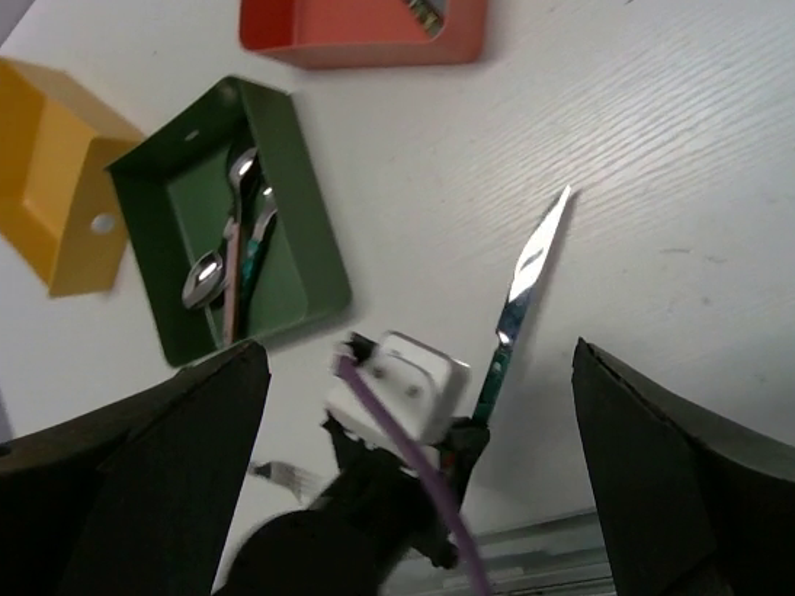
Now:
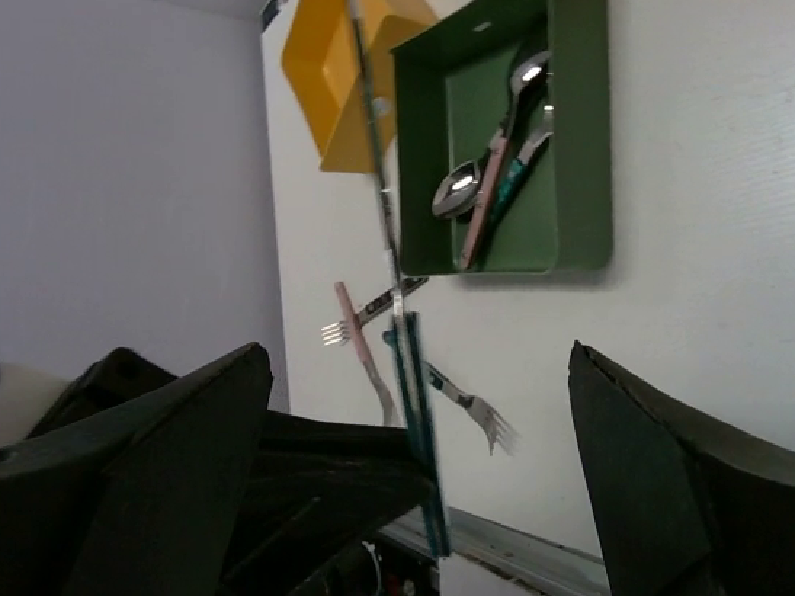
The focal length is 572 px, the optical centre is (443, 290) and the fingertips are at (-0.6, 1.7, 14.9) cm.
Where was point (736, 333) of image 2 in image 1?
[455, 320]
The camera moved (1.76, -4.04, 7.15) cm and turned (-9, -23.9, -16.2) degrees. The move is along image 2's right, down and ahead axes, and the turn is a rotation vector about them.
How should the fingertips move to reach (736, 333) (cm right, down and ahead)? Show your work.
Match in image 1: (455, 320)
Lens distortion: small
Without the rotation = (455, 320) rotated by (9, 23.9, 16.2) degrees = (712, 267)
Shift in y = 267 - 333 = -66 px
Pixels from centre = 267 - 290 = -23 px
Depth = (focal length * move down - pixels from centre * move ahead) / shift = (572 * (-4.04) - (-23) * 7.15) / (-66) = (-2310.88 - (-164.45)) / (-66) = -2146.43 / (-66) = 32.5 cm
Right of the camera = (x - centre x) * depth / focal length = (736 - 443) * 32.5 / 572 = 16.6 cm
Down from the camera = (y - centre y) * depth / focal length = (333 - 290) * 32.5 / 572 = 2.4 cm
Offset = (right, down, depth) - fingertips = (16.6, 2.4, 32.5) - (-0.6, 1.7, 14.9) = (17.2, 0.7, 17.6) cm
If I closed now, would that point be between the fingertips? no
